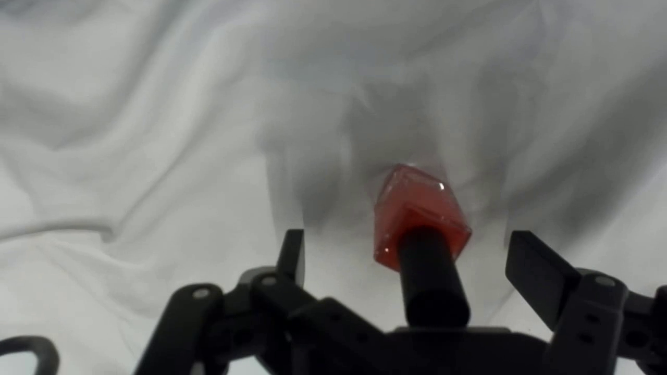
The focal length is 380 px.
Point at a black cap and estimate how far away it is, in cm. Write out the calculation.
Position in the image: (433, 275)
Opposite edges: (401, 283), (458, 275)
Size in pixels = √((458 - 401)² + (283 - 275)²) = 58 px
Physical size ≈ 1.6 cm
Depth = focal length · physical size / size in pixels = 380 · 1.6 / 58 = 10.5 cm
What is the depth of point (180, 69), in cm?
15.8
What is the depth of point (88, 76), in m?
0.163
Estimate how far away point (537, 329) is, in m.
0.195
